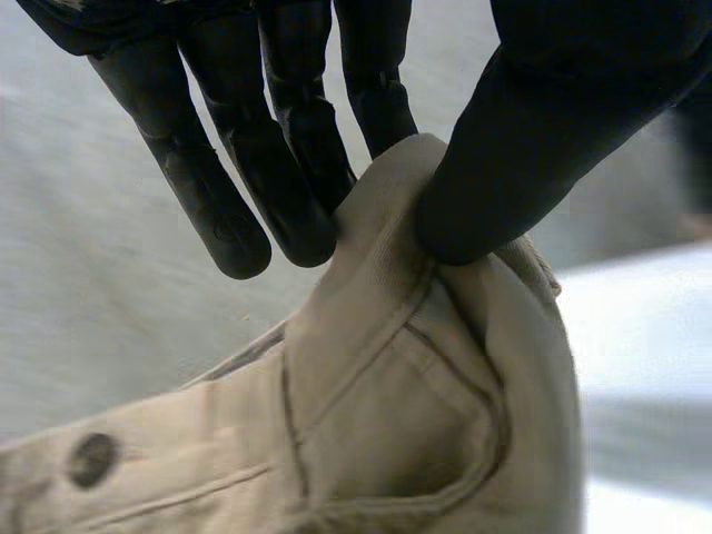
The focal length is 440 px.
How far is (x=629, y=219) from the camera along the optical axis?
0.89 meters

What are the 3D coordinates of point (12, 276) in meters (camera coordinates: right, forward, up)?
(-0.449, 0.564, -0.007)

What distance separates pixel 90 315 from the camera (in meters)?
0.59

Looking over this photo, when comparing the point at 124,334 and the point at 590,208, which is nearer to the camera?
the point at 124,334

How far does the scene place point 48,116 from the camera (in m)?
0.62

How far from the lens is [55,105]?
622mm

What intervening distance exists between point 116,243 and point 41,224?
0.09 meters

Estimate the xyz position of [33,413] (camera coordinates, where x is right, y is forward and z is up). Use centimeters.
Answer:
(-40.8, 54.6, -18.0)

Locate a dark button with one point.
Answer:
(92, 458)

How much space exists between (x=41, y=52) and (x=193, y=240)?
34.1 centimetres

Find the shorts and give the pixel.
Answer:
(389, 413)

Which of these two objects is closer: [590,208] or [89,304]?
[89,304]

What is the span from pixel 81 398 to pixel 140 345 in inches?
3.76

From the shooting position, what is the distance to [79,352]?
579mm

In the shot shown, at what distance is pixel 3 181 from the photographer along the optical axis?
58.0 centimetres

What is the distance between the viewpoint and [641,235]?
0.89 meters

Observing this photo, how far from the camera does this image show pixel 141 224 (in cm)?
64.3

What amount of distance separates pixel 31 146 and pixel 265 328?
415mm
